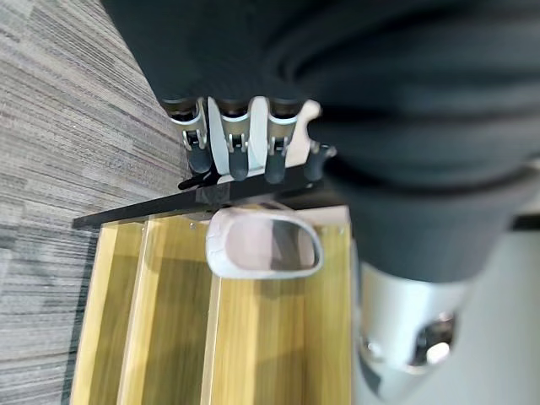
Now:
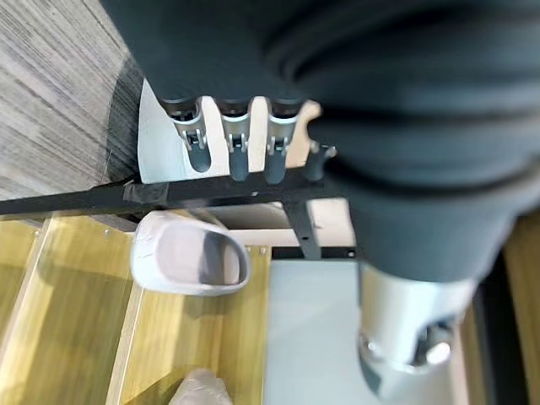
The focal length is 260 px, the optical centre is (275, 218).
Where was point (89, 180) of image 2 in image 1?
[176, 178]
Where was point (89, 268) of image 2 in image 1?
[183, 257]
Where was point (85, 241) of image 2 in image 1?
[177, 235]
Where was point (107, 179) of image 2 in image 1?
[190, 174]
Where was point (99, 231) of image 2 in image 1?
[186, 226]
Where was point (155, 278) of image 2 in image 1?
[229, 268]
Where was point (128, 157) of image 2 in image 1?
hidden
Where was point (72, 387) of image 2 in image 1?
[182, 354]
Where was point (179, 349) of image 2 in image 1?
[260, 328]
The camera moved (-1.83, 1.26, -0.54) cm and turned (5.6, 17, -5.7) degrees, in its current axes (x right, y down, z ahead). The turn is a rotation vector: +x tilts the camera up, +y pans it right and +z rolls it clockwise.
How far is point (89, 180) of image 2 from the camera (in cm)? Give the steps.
In image 1: (176, 178)
Lens distortion: small
Without the rotation = (176, 178) rotated by (-5.6, -17, 5.7) degrees = (80, 184)
Parallax in x = 80 - 89 = -9 px, too small to triangulate
Depth by eye ≈ 64.1 cm
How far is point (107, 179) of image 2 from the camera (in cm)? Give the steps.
In image 1: (190, 174)
Lens distortion: small
Without the rotation = (190, 174) rotated by (-5.6, -17, 5.7) degrees = (99, 182)
Parallax in x = 99 - 107 = -8 px, too small to triangulate
Depth by eye ≈ 68.4 cm
